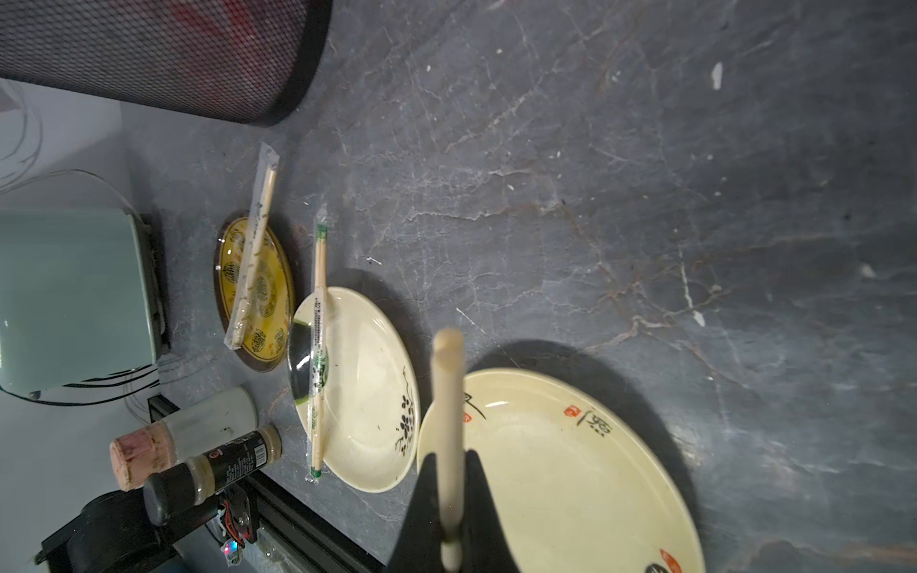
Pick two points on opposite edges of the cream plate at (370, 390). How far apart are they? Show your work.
Real size ≈ 13.8 cm
Edge pixels: (370, 492), (372, 302)
Size in pixels = √((372 - 370)² + (492 - 302)²) = 190 px
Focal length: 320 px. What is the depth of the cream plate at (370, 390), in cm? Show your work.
Distance = focal length × real size / size in pixels = 320 × 13.8 / 190 = 23.2 cm
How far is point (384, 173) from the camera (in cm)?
22.3
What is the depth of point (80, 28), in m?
0.162
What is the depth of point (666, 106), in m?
0.133
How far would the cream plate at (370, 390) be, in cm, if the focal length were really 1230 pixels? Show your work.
Distance = focal length × real size / size in pixels = 1230 × 13.8 / 190 = 89.3 cm
